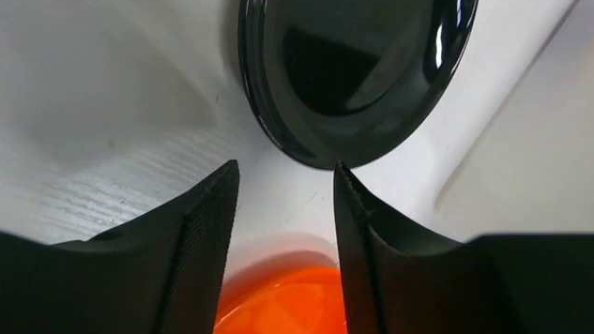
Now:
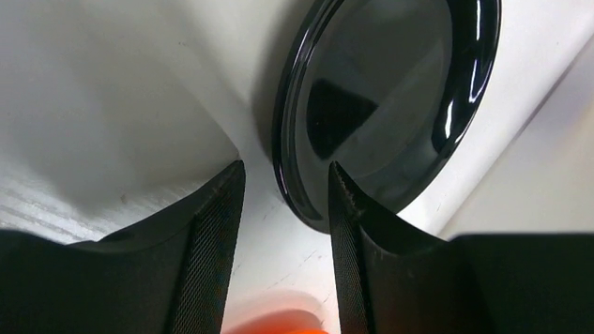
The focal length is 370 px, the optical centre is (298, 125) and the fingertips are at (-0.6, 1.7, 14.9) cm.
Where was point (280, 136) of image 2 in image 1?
[250, 85]
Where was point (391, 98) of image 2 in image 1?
[373, 33]
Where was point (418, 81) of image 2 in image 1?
[399, 9]
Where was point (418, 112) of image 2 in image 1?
[404, 44]
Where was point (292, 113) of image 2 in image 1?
[259, 62]
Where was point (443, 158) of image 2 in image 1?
[439, 89]
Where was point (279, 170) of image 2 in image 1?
[259, 118]
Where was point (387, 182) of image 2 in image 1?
[380, 118]
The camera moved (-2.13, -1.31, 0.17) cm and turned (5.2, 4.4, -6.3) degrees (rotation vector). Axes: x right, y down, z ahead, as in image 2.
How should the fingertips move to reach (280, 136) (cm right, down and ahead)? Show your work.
Same point in image 1: (250, 85)
Lens distortion: small
With the camera's turn undone = (250, 85) rotated by (-5.2, -4.4, 6.3) degrees = (224, 112)
Parallax in x = 224 - 280 = -56 px
Pixels from centre = 224 - 298 = -74 px
Depth = (focal length * move right - pixels from centre * move ahead) / parallax = (370 * (-2.13) - (-74) * 0.17) / (-56) = (-788.1 - (-12.58)) / (-56) = -775.52 / (-56) = 13.8 cm
Right of the camera = (x - centre x) * depth / focal length = (280 - 298) * 13.8 / 370 = -0.7 cm
Down from the camera = (y - centre y) * depth / focal length = (136 - 125) * 13.8 / 370 = 0.4 cm
Offset = (right, down, depth) - fingertips = (-0.7, 0.4, 13.8) - (-0.6, 1.7, 14.9) = (-0.1, -1.3, -1.1) cm
Between the fingers? maybe
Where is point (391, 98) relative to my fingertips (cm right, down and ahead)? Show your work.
Same point in image 1: (373, 33)
Lens distortion: small
With the camera's turn undone = (373, 33) rotated by (-5.2, -4.4, 6.3) degrees = (350, 76)
Parallax in x = 350 - 391 = -41 px
Pixels from centre = 350 - 298 = 52 px
Depth = (focal length * move right - pixels from centre * move ahead) / parallax = (370 * (-2.13) - 52 * 0.17) / (-41) = (-788.1 - 8.84) / (-41) = -796.94 / (-41) = 19.4 cm
Right of the camera = (x - centre x) * depth / focal length = (391 - 298) * 19.4 / 370 = 4.9 cm
Down from the camera = (y - centre y) * depth / focal length = (98 - 125) * 19.4 / 370 = -1.4 cm
Offset = (right, down, depth) - fingertips = (4.9, -1.4, 19.4) - (-0.6, 1.7, 14.9) = (5.5, -3.1, 4.5) cm
Between the fingers? no
